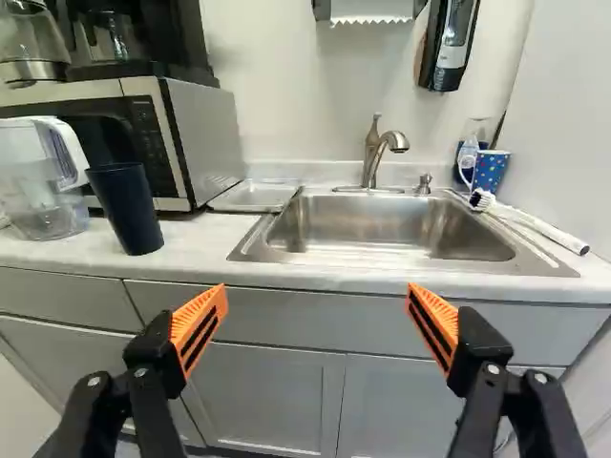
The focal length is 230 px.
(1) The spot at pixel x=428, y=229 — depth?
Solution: 71.8 cm
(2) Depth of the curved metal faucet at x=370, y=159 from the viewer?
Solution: 69.2 cm
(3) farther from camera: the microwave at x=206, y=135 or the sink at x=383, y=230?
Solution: The sink
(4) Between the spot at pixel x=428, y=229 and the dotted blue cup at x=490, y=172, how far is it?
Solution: 22.8 cm
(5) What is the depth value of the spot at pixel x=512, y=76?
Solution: 64.4 cm
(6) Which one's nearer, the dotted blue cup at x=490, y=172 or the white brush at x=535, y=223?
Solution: The white brush
